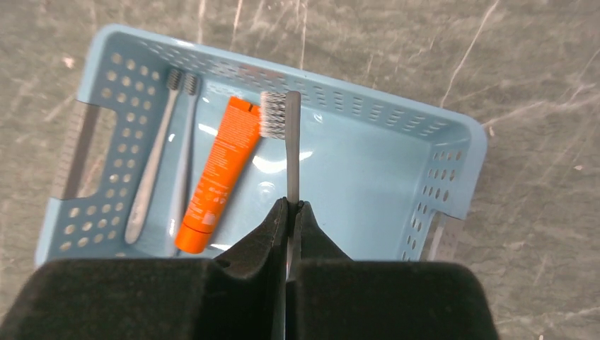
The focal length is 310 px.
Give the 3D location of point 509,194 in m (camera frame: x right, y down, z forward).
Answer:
(0.181, 0.023, 0.270)

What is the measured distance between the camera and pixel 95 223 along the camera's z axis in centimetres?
27.5

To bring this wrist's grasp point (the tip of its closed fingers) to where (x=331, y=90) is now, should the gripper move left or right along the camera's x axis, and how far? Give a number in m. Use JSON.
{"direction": "right", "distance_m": 0.024}

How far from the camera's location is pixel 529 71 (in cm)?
26.8

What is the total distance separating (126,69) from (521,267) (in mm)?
384

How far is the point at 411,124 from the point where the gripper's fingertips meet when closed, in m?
0.138

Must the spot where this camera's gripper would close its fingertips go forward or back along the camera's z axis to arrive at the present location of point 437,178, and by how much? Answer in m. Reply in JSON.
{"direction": "forward", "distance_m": 0.085}

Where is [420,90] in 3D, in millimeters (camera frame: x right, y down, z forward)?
(106, -72, 281)

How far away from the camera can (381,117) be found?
0.254 m

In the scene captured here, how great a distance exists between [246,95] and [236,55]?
8.4cm

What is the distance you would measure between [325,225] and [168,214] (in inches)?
6.30

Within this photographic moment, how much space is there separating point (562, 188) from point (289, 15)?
0.961 feet

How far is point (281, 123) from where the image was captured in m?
0.126

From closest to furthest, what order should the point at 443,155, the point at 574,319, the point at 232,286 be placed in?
the point at 232,286, the point at 443,155, the point at 574,319

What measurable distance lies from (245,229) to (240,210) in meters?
0.018

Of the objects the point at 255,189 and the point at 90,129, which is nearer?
the point at 90,129

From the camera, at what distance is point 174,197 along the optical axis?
304 mm

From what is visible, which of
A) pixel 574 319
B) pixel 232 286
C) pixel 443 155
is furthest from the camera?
pixel 574 319

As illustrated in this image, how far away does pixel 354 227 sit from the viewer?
28.7 cm

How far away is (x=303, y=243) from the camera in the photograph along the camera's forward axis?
0.091 metres

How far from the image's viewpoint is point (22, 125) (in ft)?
1.122

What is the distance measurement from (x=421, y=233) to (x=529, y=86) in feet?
0.547

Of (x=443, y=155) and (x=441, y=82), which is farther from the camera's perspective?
(x=441, y=82)

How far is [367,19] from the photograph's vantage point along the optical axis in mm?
288

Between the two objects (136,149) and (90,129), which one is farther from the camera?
(136,149)

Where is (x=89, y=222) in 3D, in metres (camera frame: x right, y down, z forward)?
(-0.191, 0.047, 0.268)

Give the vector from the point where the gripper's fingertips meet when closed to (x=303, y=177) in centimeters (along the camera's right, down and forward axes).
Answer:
(0.4, -1.0, 14.5)
